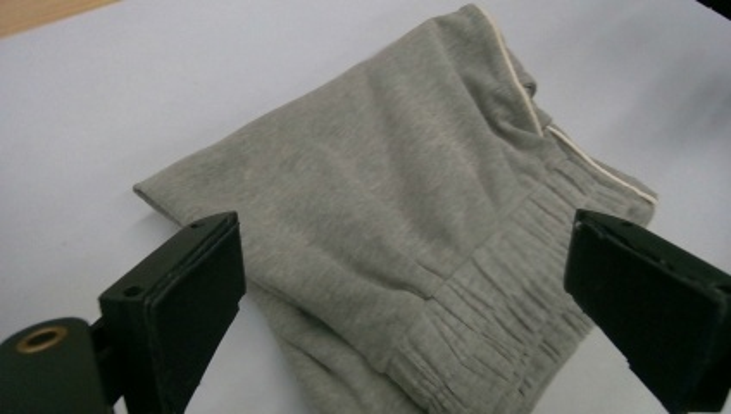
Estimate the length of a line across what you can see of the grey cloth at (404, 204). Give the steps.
Actual span ≈ 19.2 cm
Edges: (313, 92), (547, 380)
Span in the image = sqrt((547 - 313)^2 + (380 - 92)^2) = 371 px
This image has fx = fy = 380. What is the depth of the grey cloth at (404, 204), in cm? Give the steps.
Distance from the camera = focal length * actual span / span in the image = 380 * 19.2 / 371 = 19.7 cm
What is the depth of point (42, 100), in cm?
21.9
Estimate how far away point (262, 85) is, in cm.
24.7
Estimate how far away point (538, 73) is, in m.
0.288
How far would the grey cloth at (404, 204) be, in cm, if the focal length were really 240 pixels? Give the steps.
Distance from the camera = focal length * actual span / span in the image = 240 * 19.2 / 371 = 12.4 cm
